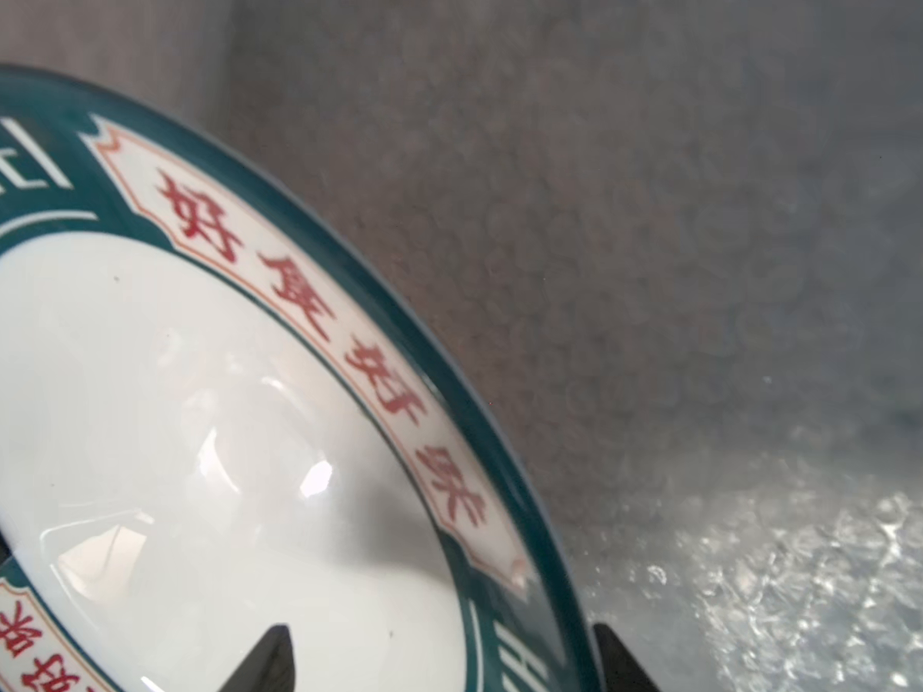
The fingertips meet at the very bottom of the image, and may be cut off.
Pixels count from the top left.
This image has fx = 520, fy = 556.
Still short of the bubble wrap sheet at x=762, y=182 after the jaws advance 6 centimetres straight ahead? Write 1 for yes and 0 for no.
=> 0
Give the vertical distance between the gripper's pointing direction and the bubble wrap sheet at x=762, y=182 in the hand-mounted camera view. Use a full sentence.
=> Looking through the wrist camera, the vertical separation between the gripper's forward line and the bubble wrap sheet at x=762, y=182 is 7.2 centimetres up.
Which direction, left or right, aligns the end effector with the bubble wrap sheet at x=762, y=182? Use a full sentence.
=> Compared with the jaws, the bubble wrap sheet at x=762, y=182 is off to the right.
